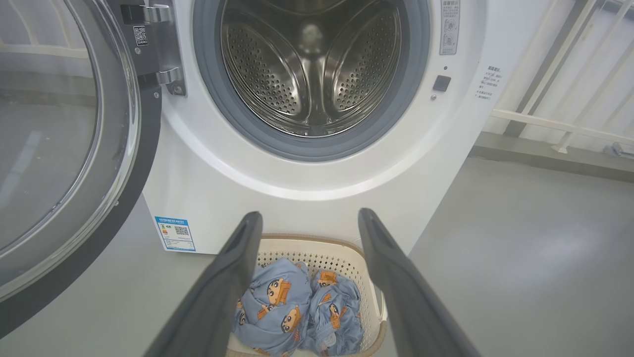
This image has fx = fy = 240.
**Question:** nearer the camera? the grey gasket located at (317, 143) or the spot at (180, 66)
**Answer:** The spot at (180, 66)

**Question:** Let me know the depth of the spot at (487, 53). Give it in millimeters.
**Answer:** 336 millimeters

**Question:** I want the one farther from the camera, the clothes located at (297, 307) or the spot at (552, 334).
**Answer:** The spot at (552, 334)

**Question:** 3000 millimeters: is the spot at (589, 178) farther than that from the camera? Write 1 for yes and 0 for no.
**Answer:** 0

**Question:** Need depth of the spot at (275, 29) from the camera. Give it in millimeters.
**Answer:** 572 millimeters

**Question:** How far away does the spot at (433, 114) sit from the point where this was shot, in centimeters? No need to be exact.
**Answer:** 40 centimeters

